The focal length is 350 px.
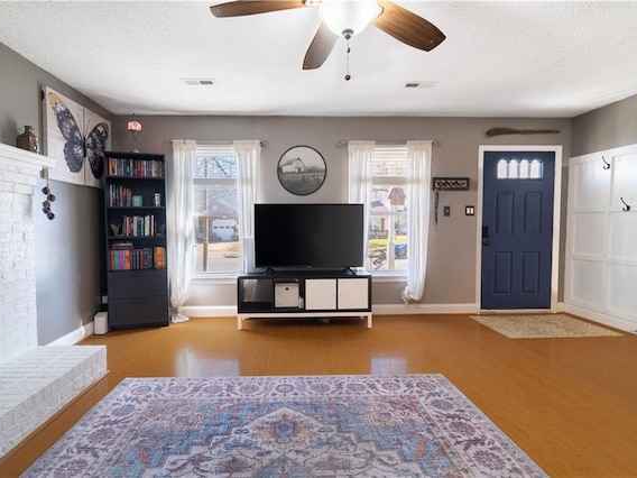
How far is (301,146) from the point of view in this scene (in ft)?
14.0

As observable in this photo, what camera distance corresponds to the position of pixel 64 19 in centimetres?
219

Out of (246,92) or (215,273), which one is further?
(215,273)

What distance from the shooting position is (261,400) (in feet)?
7.45

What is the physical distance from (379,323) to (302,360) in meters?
1.42

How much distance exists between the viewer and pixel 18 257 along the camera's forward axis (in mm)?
2528

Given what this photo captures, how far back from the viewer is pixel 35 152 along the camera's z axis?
261cm

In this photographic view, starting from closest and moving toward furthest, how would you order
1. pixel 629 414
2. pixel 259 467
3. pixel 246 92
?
pixel 259 467 < pixel 629 414 < pixel 246 92

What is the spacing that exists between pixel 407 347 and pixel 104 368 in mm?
2601

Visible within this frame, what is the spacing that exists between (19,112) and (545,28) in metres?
3.94

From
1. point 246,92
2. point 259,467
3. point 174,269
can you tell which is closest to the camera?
point 259,467

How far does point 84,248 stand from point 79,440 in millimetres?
2319

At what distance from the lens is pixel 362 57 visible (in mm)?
2794

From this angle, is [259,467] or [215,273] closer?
[259,467]

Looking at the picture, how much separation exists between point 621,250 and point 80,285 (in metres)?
5.80

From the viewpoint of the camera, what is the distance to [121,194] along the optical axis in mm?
3747

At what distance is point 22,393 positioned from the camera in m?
1.94

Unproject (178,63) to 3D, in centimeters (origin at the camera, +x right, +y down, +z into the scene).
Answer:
(-116, -146, 282)

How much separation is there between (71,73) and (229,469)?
3.39 m

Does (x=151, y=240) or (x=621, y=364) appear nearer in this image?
(x=621, y=364)

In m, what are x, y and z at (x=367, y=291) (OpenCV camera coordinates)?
(0.54, 0.59, 3.92)

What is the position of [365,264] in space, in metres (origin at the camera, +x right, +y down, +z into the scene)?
(0.58, 0.32, 4.38)

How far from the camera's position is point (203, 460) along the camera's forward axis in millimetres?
1687
